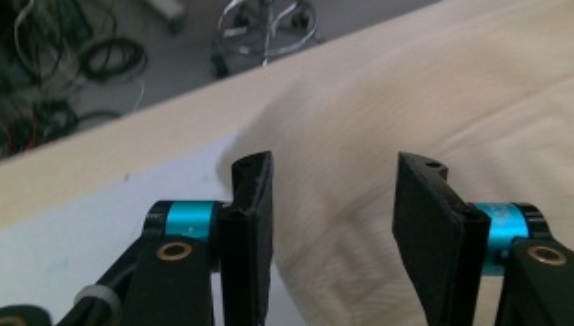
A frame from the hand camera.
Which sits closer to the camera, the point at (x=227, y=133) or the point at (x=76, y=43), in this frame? The point at (x=227, y=133).
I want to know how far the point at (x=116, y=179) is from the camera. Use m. 0.30 m.
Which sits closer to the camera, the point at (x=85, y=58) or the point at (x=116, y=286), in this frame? The point at (x=116, y=286).
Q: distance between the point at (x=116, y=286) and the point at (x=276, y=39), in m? 1.29 m.
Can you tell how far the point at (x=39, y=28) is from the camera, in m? 1.31 m.
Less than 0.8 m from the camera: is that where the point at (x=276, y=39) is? Nope.
